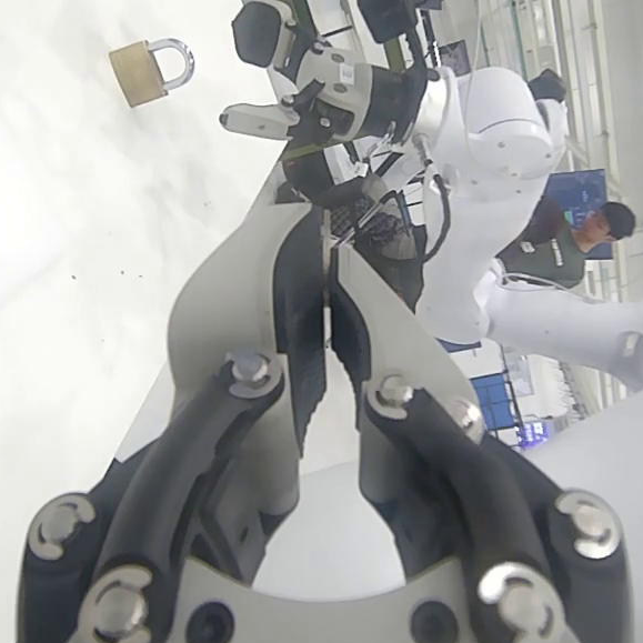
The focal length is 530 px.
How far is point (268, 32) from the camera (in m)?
0.403
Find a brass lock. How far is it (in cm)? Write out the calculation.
Location: (136, 63)
Edge pixels: (145, 41), (164, 95)
Size in the image = sqrt((164 - 145)^2 + (95 - 41)^2) = 57 px
Actual size ≈ 4.3 cm
Depth = focal length * actual size / size in the image = 530 * 4.3 / 57 = 40.0 cm
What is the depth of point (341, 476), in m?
0.536
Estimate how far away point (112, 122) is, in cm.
40.0
